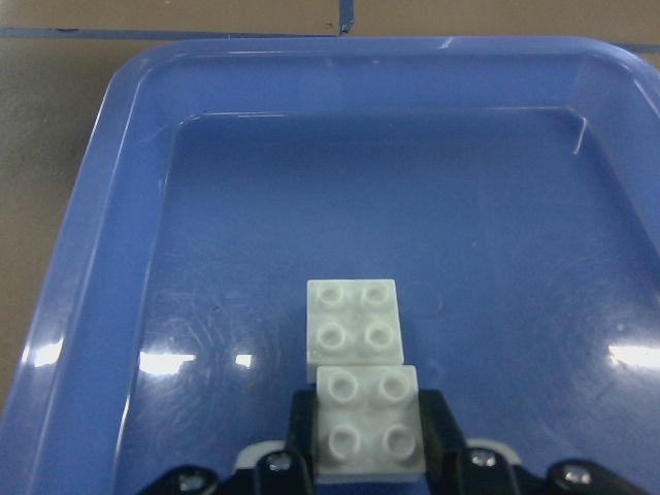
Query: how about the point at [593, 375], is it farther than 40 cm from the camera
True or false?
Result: False
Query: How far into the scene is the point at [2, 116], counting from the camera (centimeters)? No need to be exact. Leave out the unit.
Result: 25
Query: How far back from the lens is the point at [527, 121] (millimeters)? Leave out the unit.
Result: 258
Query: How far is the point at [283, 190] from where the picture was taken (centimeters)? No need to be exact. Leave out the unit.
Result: 23
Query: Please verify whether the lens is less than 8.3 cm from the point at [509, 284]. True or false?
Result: False
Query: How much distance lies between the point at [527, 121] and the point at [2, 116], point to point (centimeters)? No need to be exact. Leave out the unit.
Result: 28
